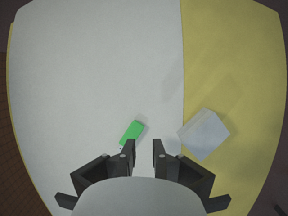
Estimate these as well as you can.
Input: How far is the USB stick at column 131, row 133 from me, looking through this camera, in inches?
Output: Roughly 7.1 in.
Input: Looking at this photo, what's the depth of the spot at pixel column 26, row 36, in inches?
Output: About 6.4 in from the camera.
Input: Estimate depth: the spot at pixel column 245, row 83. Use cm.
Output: I'd estimate 17.0 cm.
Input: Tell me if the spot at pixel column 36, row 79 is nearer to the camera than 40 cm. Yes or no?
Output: yes
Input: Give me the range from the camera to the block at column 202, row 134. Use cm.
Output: Approximately 14.9 cm.
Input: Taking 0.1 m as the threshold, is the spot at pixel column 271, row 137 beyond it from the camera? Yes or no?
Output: yes
